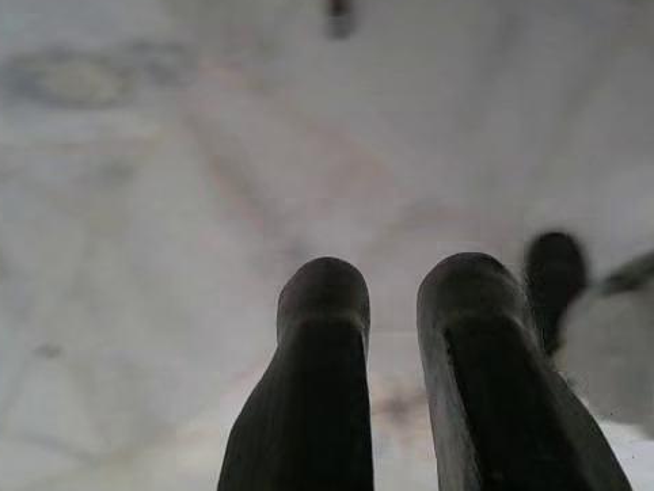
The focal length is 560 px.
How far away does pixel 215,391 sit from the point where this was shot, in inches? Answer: 25.9
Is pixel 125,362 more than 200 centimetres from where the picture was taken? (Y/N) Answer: N.
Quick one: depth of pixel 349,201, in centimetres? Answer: 61.6
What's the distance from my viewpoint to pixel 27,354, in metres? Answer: 0.733
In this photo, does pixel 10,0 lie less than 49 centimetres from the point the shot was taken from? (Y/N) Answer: N.
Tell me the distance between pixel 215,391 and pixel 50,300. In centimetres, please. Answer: 25.2
